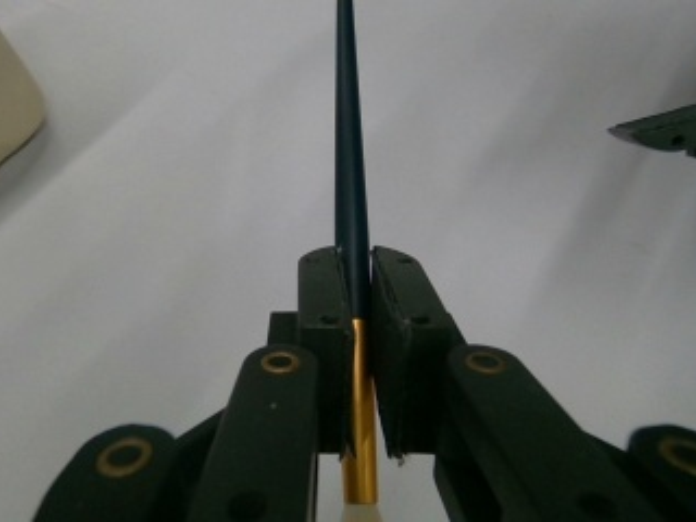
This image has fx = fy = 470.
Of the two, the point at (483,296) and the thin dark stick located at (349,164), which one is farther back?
point at (483,296)
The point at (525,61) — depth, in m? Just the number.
0.236
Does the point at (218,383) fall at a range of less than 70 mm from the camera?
No.
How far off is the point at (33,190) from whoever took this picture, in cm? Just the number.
19.4
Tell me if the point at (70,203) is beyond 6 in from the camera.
Yes.
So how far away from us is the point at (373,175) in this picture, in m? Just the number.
0.207
